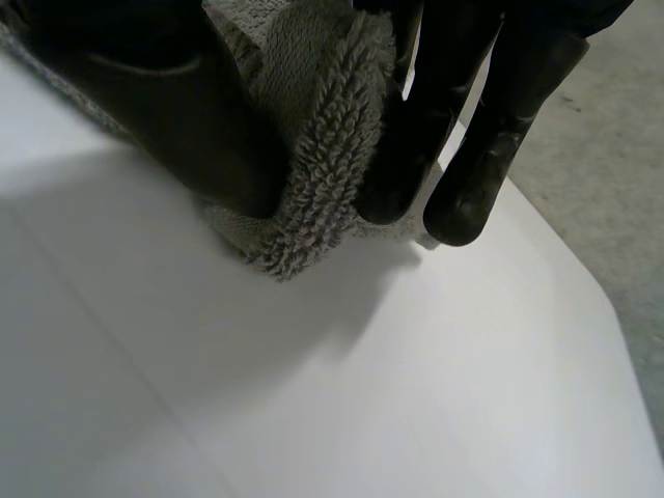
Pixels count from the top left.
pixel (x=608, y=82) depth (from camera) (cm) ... 46.7
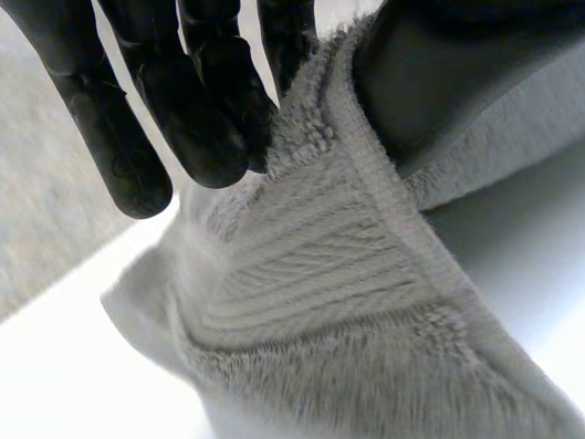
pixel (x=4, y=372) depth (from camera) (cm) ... 41.9
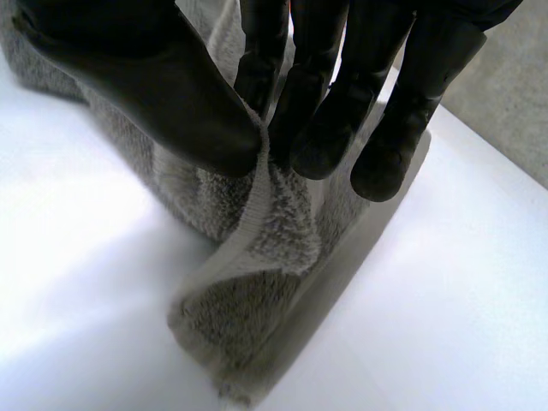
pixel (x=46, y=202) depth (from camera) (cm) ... 22.4
